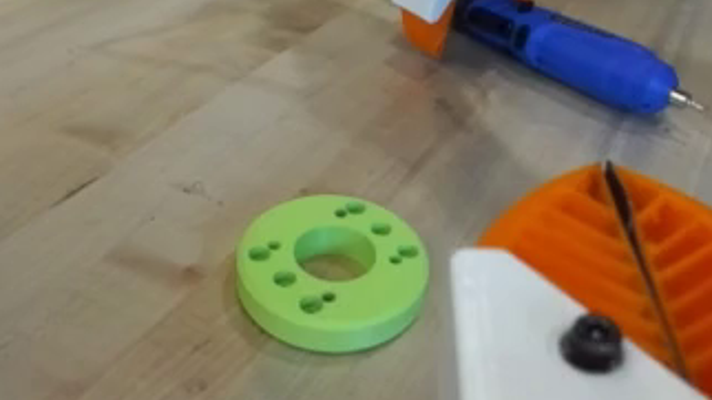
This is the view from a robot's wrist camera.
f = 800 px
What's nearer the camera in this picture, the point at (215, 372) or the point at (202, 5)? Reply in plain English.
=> Of the point at (215, 372) and the point at (202, 5), the one in front from the camera's view is the point at (215, 372).
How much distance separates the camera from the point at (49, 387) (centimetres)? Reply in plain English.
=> Measured from the camera, the point at (49, 387) is 32.8 centimeters away.
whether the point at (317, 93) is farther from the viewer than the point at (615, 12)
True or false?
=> False
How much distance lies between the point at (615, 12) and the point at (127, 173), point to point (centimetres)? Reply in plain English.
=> In the real scene, the point at (615, 12) and the point at (127, 173) are separated by 41.7 centimeters, point to point.
